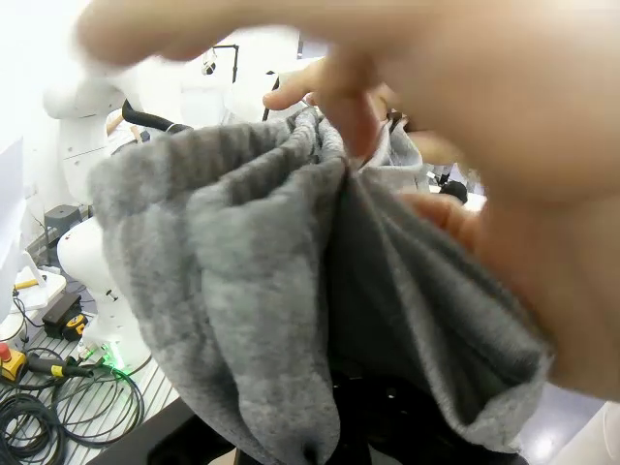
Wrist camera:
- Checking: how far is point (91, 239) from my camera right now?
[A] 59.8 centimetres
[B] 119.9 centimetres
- [A]
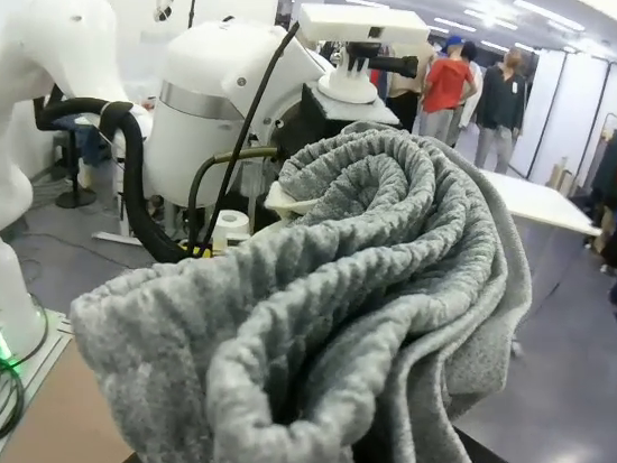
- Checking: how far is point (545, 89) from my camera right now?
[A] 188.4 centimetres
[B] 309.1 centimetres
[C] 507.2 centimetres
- [C]
